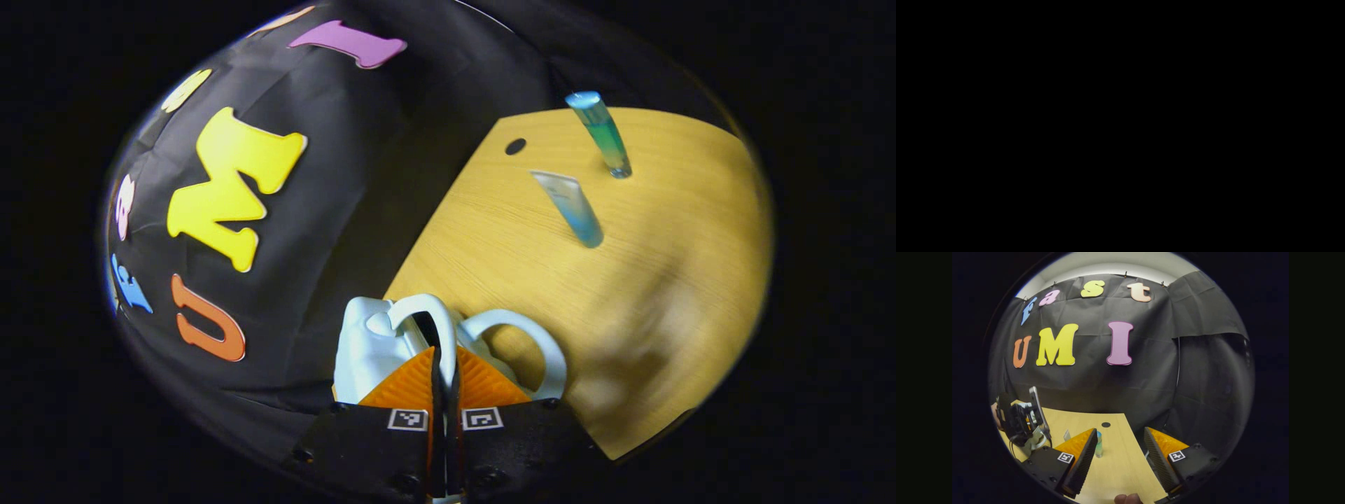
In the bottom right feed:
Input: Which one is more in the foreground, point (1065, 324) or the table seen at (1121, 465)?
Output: the table seen at (1121, 465)
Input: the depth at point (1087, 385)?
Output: approx. 76.0 cm
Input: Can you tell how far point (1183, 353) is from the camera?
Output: approx. 76.9 cm
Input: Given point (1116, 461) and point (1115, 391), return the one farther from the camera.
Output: point (1115, 391)
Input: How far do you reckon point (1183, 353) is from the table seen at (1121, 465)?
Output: approx. 92.7 cm
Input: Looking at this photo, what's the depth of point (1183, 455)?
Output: approx. 6.6 cm
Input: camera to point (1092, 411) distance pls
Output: approx. 81.1 cm
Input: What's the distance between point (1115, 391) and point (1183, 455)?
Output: approx. 73.5 cm
